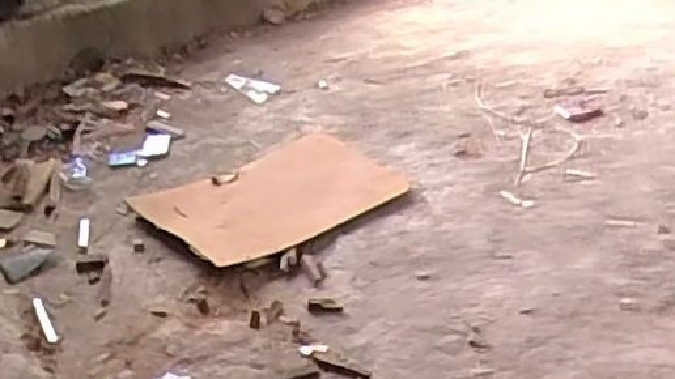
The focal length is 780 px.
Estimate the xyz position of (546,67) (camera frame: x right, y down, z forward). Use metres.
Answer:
(0.628, -0.368, 2.377)

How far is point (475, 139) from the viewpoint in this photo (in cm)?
199.7

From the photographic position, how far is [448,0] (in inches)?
111.01

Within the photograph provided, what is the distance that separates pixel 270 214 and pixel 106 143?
61.1 cm

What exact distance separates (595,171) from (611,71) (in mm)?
522

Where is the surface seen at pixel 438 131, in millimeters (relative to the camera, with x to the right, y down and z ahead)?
(265, -152, 2058)

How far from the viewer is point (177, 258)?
1.640m

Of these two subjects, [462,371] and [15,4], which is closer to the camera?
[462,371]

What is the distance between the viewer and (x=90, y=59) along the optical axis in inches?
94.79

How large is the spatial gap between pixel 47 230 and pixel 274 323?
0.632 meters

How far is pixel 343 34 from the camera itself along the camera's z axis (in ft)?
8.359

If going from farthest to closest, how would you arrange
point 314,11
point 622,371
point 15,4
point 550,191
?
point 314,11 > point 15,4 > point 550,191 > point 622,371

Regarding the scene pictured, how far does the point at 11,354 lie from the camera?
4.503ft

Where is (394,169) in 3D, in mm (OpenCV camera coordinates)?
(139, -50, 1925)

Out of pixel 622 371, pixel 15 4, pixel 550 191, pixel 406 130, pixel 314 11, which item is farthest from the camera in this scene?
pixel 314 11

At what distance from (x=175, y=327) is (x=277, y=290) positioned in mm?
211

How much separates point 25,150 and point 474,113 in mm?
1199

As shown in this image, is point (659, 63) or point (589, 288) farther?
point (659, 63)

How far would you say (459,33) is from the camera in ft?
8.544

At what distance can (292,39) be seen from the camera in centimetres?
260.5

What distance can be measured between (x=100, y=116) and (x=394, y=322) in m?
1.172

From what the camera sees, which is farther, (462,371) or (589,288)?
(589,288)

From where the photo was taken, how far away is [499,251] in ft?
5.290
